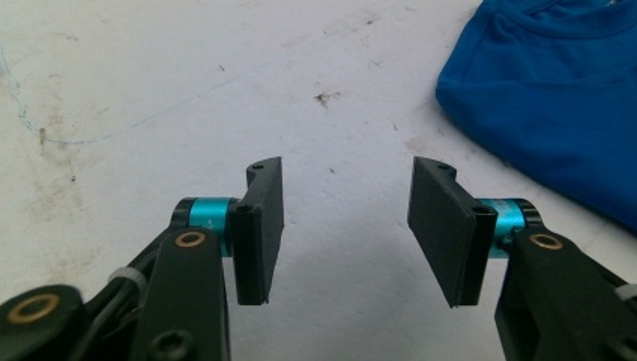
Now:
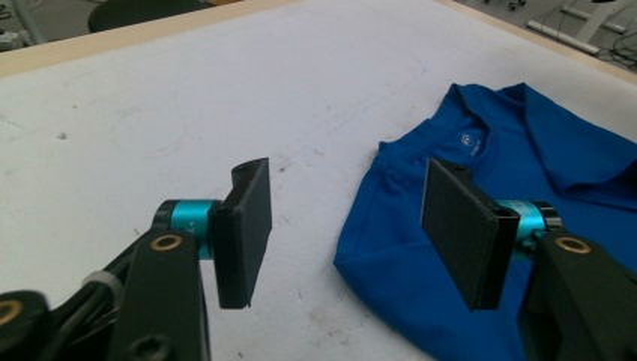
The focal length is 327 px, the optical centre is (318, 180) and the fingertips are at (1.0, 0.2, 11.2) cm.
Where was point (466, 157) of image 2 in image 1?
[599, 7]
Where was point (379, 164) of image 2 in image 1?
[487, 8]
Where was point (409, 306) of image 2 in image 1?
[528, 136]
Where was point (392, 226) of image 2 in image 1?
[502, 70]
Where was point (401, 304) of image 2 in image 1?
[518, 134]
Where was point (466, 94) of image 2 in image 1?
out of view
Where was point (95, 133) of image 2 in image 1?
out of view
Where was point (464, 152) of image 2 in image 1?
[597, 4]
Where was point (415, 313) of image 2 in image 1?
[535, 144]
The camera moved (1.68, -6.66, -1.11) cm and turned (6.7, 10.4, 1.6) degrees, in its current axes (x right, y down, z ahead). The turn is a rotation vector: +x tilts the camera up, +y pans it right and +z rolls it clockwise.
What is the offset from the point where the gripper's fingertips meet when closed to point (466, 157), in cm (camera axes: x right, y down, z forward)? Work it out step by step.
Match in image 1: (599, 7)
Lens distortion: small
With the camera's turn undone = (599, 7) rotated by (-6.7, -10.4, -1.6) degrees = (495, 64)
Shift in y = 64 - 157 = -93 px
Pixels from centre = 64 - 180 = -116 px
Depth = (focal length * move down - pixels from centre * move ahead) / shift = (327 * (-6.66) - (-116) * (-1.11)) / (-93) = (-2177.82 - 128.76) / (-93) = -2306.58 / (-93) = 24.8 cm
Right of the camera = (x - centre x) * depth / focal length = (466 - 318) * 24.8 / 327 = 11.2 cm
Down from the camera = (y - centre y) * depth / focal length = (157 - 180) * 24.8 / 327 = -1.7 cm
From the fingertips = (right, down, depth) - fingertips = (11.2, -1.7, 24.8) - (1.0, 0.2, 11.2) = (10.2, -1.9, 13.6) cm
Between the fingers? no
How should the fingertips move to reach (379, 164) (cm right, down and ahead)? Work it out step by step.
Match in image 1: (487, 8)
Lens distortion: small
With the camera's turn undone = (487, 8) rotated by (-6.7, -10.4, -1.6) degrees = (408, 61)
Shift in y = 61 - 164 = -103 px
Pixels from centre = 61 - 180 = -119 px
Depth = (focal length * move down - pixels from centre * move ahead) / shift = (327 * (-6.66) - (-119) * (-1.11)) / (-103) = (-2177.82 - 132.09) / (-103) = -2309.91 / (-103) = 22.4 cm
Right of the camera = (x - centre x) * depth / focal length = (379 - 318) * 22.4 / 327 = 4.2 cm
Down from the camera = (y - centre y) * depth / focal length = (164 - 180) * 22.4 / 327 = -1.1 cm
From the fingertips = (right, down, depth) - fingertips = (4.2, -1.1, 22.4) - (1.0, 0.2, 11.2) = (3.2, -1.3, 11.2) cm
Between the fingers? no
